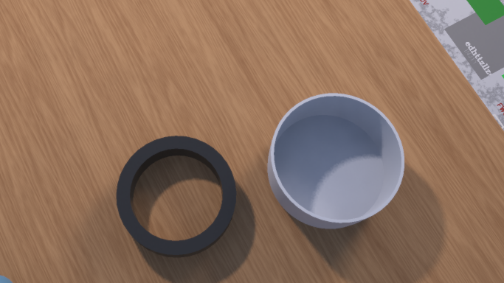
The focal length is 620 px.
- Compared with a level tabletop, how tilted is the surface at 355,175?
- ~0 deg
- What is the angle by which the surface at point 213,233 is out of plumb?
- ~90 deg
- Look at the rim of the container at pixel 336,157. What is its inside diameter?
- ~101 mm
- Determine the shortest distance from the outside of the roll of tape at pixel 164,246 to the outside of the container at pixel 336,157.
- ~30 mm
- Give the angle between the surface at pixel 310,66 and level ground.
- ~0 deg
